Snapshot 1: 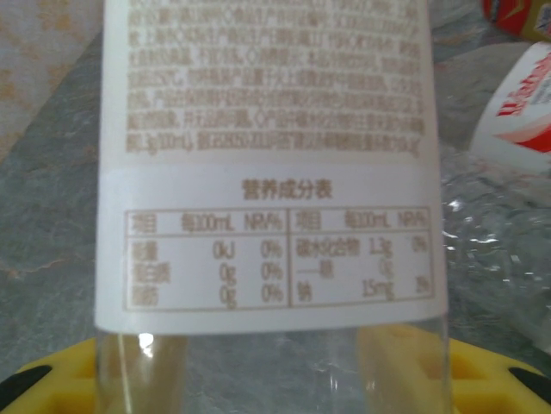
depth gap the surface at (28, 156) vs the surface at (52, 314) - 14 cm
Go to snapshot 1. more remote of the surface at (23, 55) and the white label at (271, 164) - the surface at (23, 55)
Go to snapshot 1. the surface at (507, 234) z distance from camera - 13 cm
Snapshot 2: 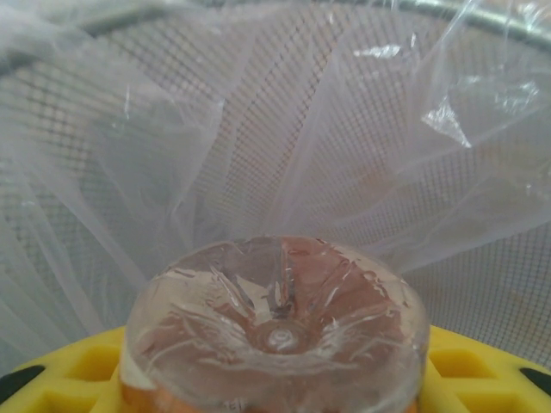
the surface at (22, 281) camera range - 10 cm
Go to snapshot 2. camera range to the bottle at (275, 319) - 7 cm
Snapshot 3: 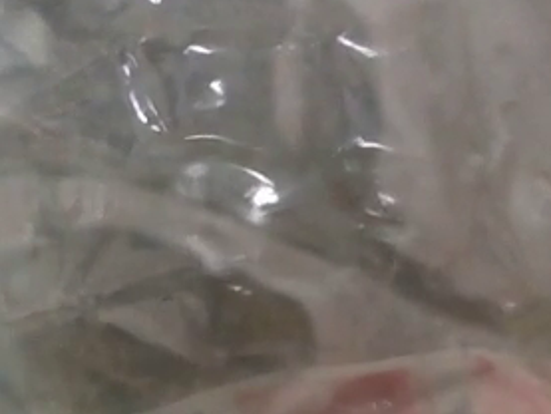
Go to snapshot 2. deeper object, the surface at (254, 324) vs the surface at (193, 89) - the surface at (193, 89)
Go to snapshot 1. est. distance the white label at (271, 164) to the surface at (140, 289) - 3 cm
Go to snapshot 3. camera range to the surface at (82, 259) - 10 cm
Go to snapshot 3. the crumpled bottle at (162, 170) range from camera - 10 cm
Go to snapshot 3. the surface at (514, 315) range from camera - 9 cm
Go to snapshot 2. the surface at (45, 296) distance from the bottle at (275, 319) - 9 cm
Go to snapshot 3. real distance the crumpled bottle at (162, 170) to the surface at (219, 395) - 3 cm
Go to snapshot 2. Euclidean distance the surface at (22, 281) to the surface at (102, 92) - 6 cm
